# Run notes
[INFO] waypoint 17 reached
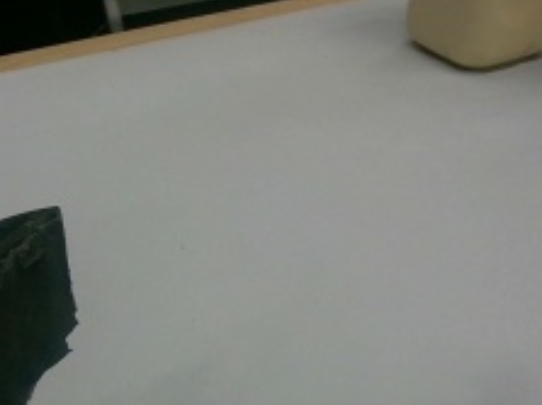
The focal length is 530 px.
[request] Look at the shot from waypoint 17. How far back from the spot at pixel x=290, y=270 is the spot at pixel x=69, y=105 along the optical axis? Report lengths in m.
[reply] 0.129 meters.
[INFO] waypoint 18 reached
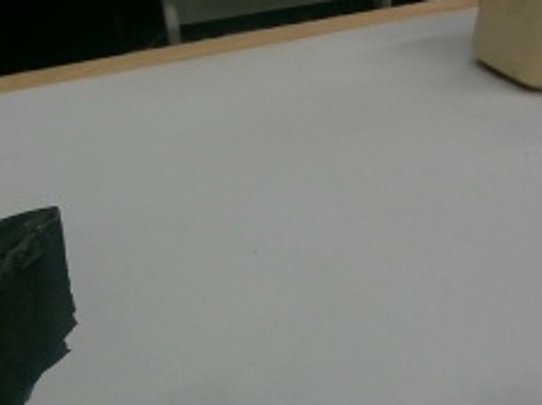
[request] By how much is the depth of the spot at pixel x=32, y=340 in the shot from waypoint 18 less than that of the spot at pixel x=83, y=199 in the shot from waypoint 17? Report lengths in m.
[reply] 0.183 meters.
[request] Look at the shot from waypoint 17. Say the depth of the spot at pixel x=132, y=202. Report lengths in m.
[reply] 0.255 meters.
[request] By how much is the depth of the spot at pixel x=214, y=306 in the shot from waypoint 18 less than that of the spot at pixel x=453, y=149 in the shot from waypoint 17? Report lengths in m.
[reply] 0.063 meters.
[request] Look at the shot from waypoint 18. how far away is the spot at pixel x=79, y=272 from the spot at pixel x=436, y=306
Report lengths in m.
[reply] 0.153 meters.
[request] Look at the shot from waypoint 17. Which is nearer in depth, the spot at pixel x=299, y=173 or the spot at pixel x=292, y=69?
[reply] The spot at pixel x=299, y=173.
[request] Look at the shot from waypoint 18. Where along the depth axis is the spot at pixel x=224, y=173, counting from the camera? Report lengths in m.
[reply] 0.292 meters.
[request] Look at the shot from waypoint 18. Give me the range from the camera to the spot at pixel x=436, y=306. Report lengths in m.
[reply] 0.205 meters.
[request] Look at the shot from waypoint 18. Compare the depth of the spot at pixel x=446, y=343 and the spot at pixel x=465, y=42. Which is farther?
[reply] The spot at pixel x=465, y=42.
